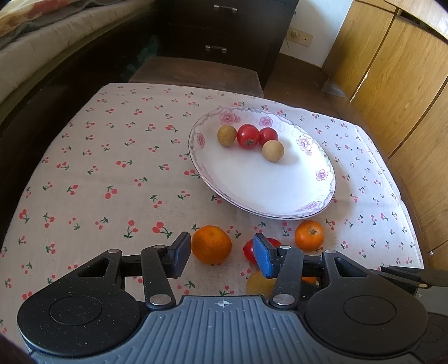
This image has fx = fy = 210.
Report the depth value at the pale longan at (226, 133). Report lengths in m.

0.255 m

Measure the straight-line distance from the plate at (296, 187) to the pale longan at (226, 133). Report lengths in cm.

11.1 cm

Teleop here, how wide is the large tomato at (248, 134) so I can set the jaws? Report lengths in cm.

2.9 cm

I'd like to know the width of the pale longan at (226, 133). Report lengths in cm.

2.4 cm

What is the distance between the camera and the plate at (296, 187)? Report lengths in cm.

25.3 cm

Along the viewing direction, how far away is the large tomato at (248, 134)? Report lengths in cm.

25.9 cm

